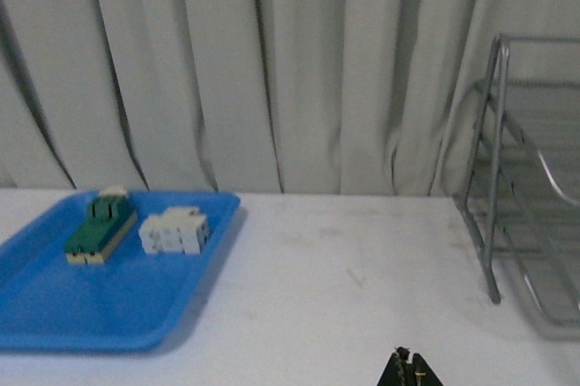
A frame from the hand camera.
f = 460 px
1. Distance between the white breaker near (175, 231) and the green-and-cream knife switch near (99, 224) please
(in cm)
That's roughly 11.2 centimetres.
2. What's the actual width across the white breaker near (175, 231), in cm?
Somewhere near 8.7 centimetres.
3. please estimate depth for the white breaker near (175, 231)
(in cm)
The depth is 58.4 centimetres.
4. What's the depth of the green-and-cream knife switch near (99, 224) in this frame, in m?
It's about 0.606 metres away.
